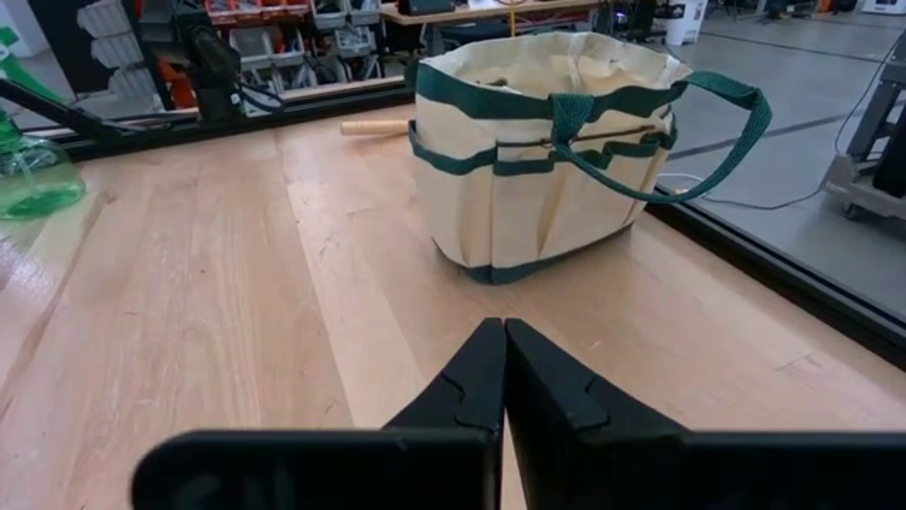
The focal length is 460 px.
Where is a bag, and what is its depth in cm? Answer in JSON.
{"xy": [542, 129], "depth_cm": 26.0}
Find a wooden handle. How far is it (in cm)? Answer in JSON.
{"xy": [365, 126], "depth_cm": 60.4}
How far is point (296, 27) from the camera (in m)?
2.074
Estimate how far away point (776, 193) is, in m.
2.163
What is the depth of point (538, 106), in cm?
25.2
